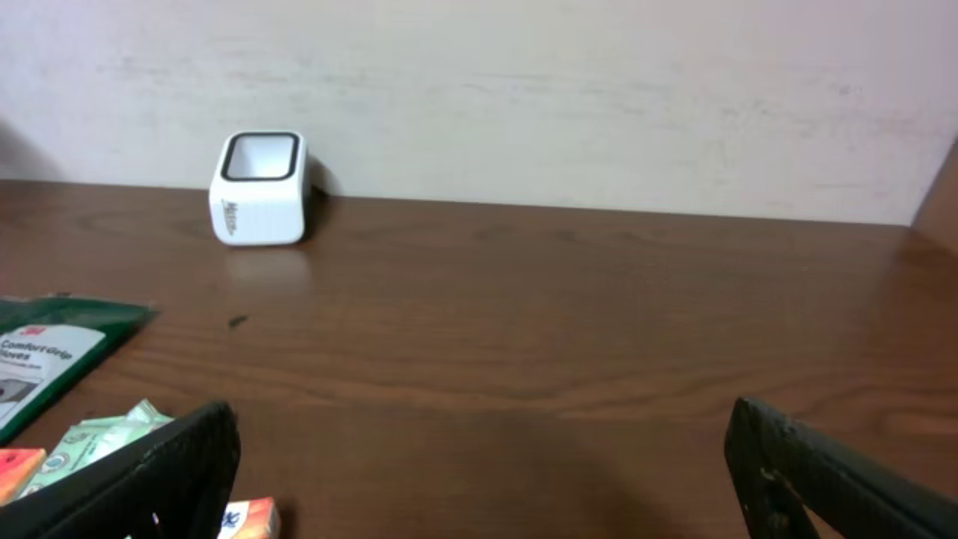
range to the packet at pixel column 62, row 331 from gripper tips (centimeters): 39
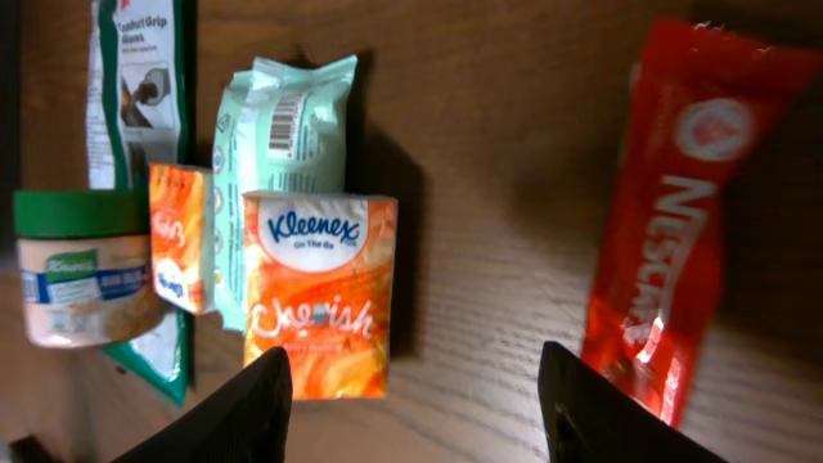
range to the thin orange packet at pixel column 318, row 236 from gripper tips (centimeters): 6
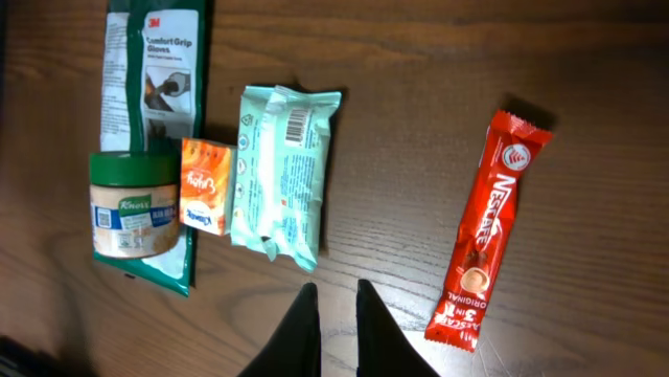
range to the red packet at pixel column 516, row 140 from gripper tips (centimeters): 16
